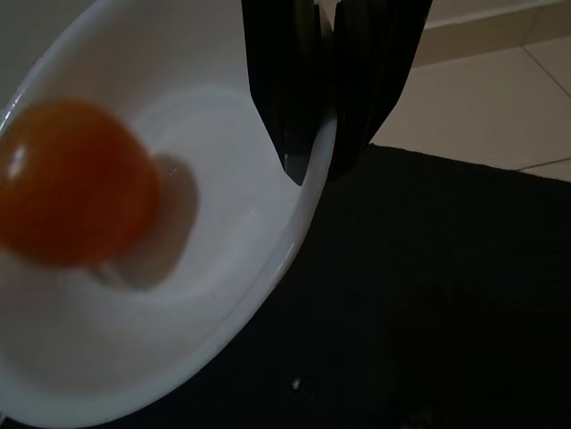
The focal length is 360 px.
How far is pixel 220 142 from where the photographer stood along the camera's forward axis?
0.476ft

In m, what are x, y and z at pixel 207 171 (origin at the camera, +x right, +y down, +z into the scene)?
(-0.032, -0.020, 0.144)

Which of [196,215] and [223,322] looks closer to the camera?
[223,322]

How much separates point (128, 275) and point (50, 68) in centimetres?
10.3

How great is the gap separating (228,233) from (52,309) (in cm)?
7.6

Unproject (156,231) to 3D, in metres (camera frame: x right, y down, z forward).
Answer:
(-0.052, 0.005, 0.143)

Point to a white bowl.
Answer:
(179, 296)

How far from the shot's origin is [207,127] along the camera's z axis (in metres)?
0.151

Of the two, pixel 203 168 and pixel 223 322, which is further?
pixel 203 168

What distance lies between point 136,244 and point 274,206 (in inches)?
2.45

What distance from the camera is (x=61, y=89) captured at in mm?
161

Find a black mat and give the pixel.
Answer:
(428, 305)

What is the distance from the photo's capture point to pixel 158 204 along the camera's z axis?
0.146 meters

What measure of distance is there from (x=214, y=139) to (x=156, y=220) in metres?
0.041

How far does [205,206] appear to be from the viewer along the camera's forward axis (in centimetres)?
13.9

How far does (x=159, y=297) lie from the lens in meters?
0.134

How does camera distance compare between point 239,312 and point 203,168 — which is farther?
point 203,168

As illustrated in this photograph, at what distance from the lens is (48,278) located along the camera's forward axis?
5.54 inches

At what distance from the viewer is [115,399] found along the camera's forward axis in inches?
3.48
